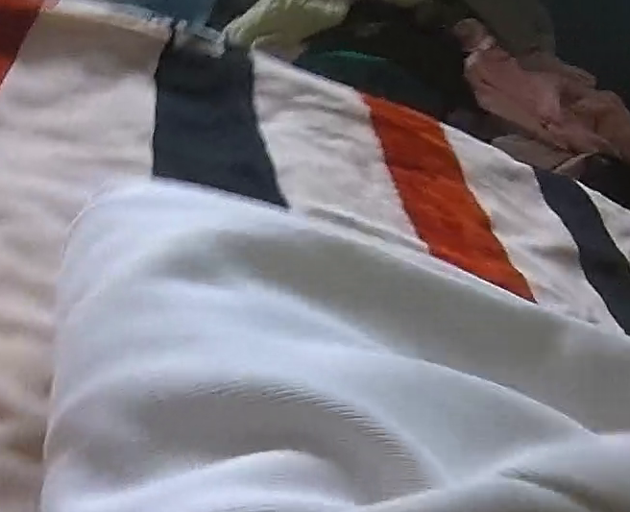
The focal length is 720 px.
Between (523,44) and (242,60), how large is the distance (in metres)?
1.076

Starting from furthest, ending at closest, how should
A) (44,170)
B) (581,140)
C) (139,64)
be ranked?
(581,140) → (139,64) → (44,170)

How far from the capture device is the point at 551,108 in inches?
57.53

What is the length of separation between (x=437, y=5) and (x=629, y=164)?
53.7 centimetres

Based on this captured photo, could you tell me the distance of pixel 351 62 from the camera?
134.4cm

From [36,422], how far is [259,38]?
1.233 metres

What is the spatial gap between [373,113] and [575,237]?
240mm

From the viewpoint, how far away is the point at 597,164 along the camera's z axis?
54.35 inches

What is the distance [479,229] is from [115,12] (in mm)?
388

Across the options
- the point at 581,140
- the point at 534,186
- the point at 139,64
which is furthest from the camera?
the point at 581,140

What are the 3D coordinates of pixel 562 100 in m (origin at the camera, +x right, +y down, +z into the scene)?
(0.559, -0.367, 1.526)

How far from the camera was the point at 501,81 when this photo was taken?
1.451m

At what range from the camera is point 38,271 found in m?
0.298

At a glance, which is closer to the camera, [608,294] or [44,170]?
[44,170]

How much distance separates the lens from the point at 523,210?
699 millimetres

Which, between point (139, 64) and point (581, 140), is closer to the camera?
point (139, 64)

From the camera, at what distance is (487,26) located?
1549 millimetres

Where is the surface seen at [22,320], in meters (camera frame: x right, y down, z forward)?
(-0.114, 0.023, 0.265)

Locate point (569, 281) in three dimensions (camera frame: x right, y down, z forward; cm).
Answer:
(23.2, 1.4, 62.2)

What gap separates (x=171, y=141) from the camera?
19.94 inches

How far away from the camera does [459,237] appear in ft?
1.894

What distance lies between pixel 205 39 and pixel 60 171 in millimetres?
335
